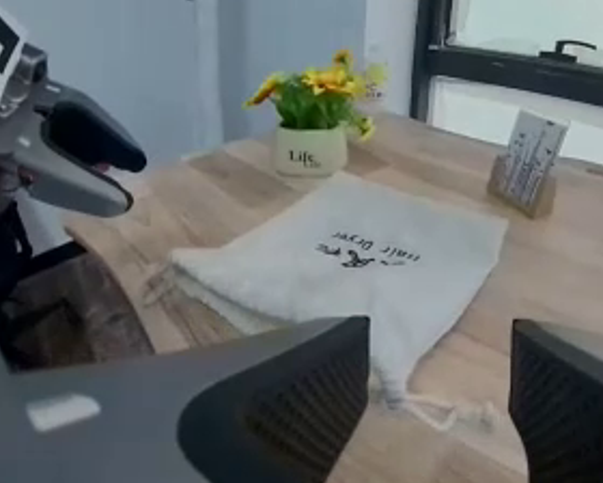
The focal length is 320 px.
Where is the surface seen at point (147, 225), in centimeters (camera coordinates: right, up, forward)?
(-20.0, 1.5, 44.5)

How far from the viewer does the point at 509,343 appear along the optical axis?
23.0 centimetres

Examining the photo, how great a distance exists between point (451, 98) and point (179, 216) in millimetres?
945

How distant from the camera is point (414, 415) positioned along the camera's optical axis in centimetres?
20.8

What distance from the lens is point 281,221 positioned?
1.343 ft

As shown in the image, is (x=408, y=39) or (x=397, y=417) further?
(x=408, y=39)

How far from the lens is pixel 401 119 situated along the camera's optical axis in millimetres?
785

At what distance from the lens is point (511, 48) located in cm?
73.1

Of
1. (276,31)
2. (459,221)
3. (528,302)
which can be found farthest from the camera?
(276,31)

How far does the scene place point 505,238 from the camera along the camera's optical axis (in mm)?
339

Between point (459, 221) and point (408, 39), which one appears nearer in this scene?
point (459, 221)

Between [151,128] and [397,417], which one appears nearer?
[397,417]

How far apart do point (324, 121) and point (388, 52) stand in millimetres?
558

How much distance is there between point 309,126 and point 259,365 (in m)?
0.46

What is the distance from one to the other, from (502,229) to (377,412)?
26.4cm

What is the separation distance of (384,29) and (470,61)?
30.0 cm

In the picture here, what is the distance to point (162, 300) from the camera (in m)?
0.33

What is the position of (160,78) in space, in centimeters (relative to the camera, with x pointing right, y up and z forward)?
(-64.9, 64.8, 134.9)

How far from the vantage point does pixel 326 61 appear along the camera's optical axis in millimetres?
929

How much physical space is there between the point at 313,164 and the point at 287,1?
836 millimetres

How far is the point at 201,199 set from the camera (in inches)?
19.36

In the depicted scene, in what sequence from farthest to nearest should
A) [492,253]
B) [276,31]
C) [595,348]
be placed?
[276,31], [492,253], [595,348]

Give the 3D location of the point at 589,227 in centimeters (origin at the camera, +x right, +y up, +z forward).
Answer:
(37.4, -0.2, 32.4)
